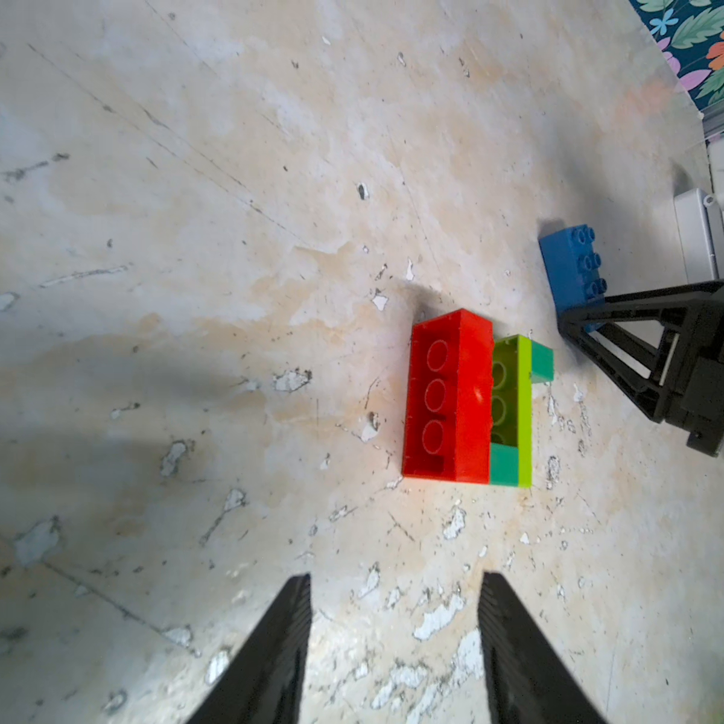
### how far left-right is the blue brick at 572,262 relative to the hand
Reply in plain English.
Close to 11.1 centimetres to the right.

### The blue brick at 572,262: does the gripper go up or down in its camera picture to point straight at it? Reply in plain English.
Direction: up.

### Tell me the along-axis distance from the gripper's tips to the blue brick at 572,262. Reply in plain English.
Roughly 19.6 centimetres.

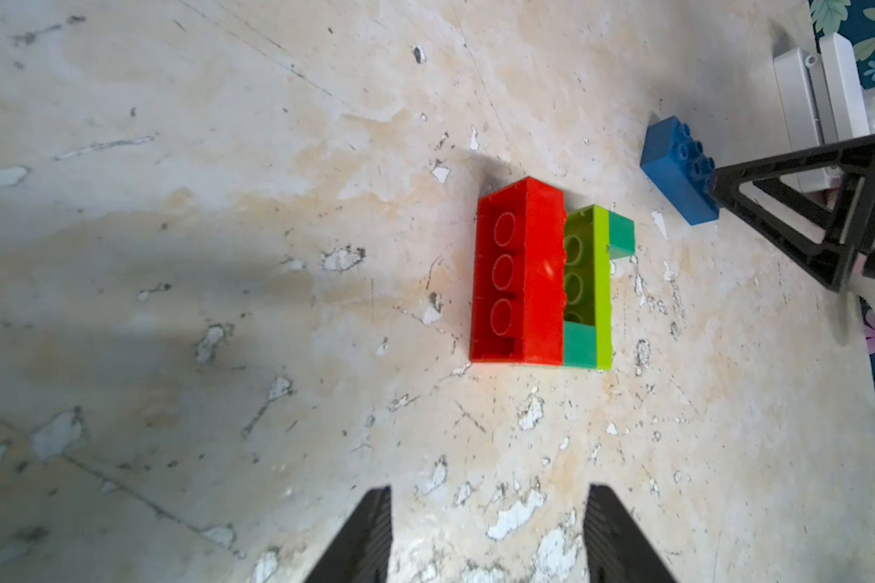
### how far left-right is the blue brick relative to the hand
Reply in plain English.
Close to 10.8 centimetres to the right.

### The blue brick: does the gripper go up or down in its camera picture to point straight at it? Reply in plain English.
Direction: up.

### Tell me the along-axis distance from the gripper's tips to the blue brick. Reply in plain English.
Roughly 19.7 centimetres.

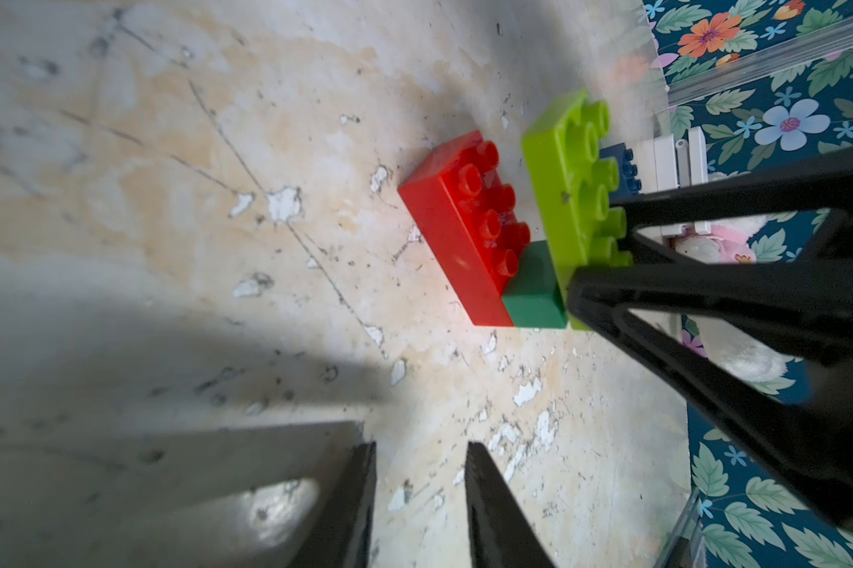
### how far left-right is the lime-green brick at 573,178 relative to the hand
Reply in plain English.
Close to 4.2 centimetres to the right.

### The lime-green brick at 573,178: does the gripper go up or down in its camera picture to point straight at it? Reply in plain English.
Direction: up.

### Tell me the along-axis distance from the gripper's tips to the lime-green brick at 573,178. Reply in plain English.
Roughly 3.2 centimetres.

